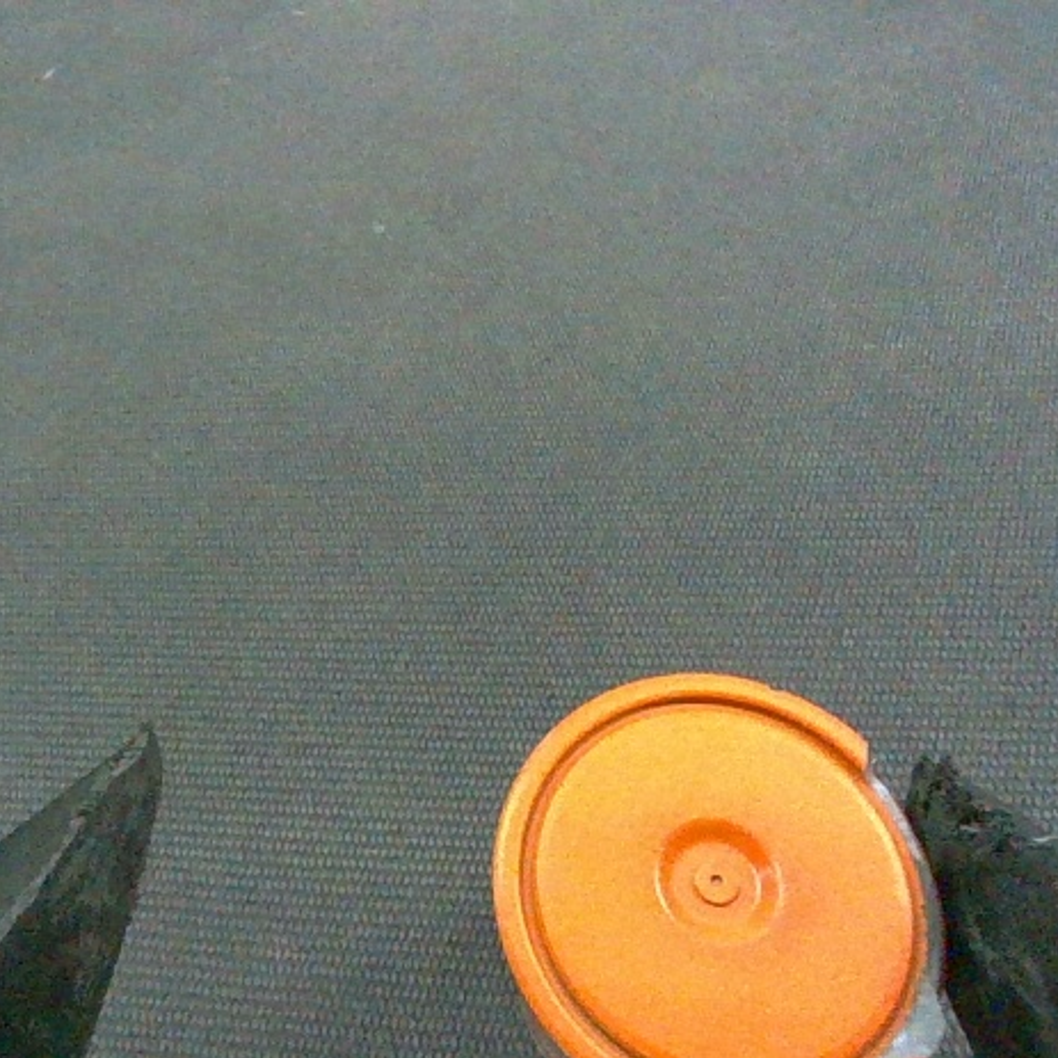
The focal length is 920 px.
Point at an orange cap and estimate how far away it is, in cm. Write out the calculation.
Pixel: (711, 919)
Edge pixels: (494, 885), (922, 885)
Size in the image = 922 - 494 = 428 px
True size ≈ 4.1 cm
Depth = focal length × true size / size in the image = 920 × 4.1 / 428 = 8.8 cm
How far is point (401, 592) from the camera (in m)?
0.207
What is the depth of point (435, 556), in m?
0.211
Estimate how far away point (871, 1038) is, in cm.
8.0
